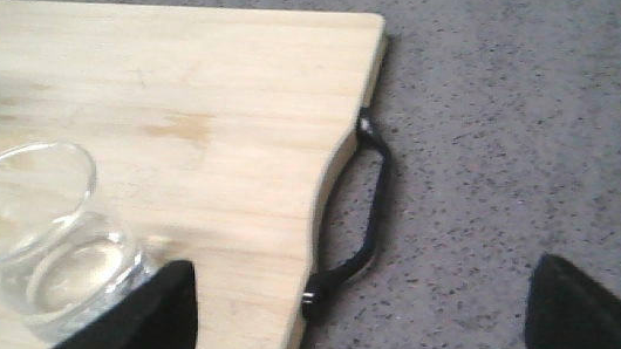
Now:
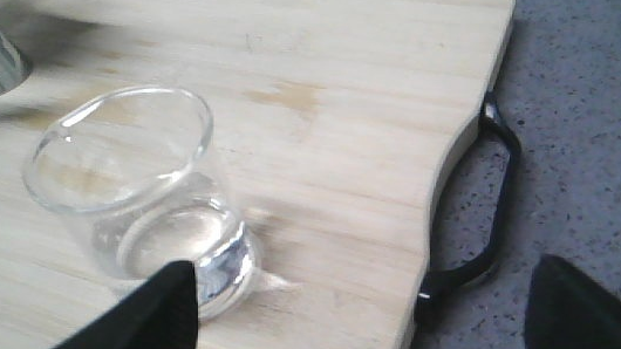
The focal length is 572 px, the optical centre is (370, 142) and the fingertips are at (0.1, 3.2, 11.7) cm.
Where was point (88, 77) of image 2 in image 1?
out of view
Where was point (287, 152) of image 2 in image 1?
[183, 181]
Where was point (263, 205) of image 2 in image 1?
[162, 232]
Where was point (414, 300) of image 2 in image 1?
[299, 300]
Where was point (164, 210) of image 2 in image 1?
[69, 246]
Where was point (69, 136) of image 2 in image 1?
out of view
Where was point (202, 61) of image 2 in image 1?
[97, 100]
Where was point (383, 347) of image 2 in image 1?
[273, 343]
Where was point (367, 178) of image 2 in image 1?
[256, 197]
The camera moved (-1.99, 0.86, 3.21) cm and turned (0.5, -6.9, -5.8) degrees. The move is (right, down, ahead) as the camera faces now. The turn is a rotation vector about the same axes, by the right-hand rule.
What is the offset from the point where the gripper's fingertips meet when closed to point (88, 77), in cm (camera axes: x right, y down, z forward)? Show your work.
In image 1: out of view, so can't triangulate
Estimated depth ≈ 28.3 cm
Right of the camera ≈ -13.8 cm
Down from the camera ≈ -3.1 cm
Offset = (right, down, depth) - fingertips = (-13.8, -3.1, 28.3) - (0.1, 3.2, 11.7) = (-13.9, -6.3, 16.6) cm
Would the fingertips close on that exact spot? no
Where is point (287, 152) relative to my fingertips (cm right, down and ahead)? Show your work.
In image 1: (183, 181)
Lens distortion: small
Without the rotation = (183, 181) rotated by (-0.5, 6.9, 5.8) degrees = (253, 170)
Shift in x = 253 - 287 = -34 px
Pixels from centre = 253 - 370 = -117 px
Depth = (focal length · move right - pixels from centre · move ahead) / shift = (572 · (-1.99) - (-117) · 3.21) / (-34) = (-1138.28 - (-375.57)) / (-34) = -762.71 / (-34) = 22.4 cm
Right of the camera = (x - centre x) · depth / focal length = (287 - 370) · 22.4 / 572 = -3.3 cm
Down from the camera = (y - centre y) · depth / focal length = (152 - 142) · 22.4 / 572 = 0.4 cm
Offset = (right, down, depth) - fingertips = (-3.3, 0.4, 22.4) - (0.1, 3.2, 11.7) = (-3.4, -2.8, 10.7) cm
Would the fingertips close on that exact spot? no
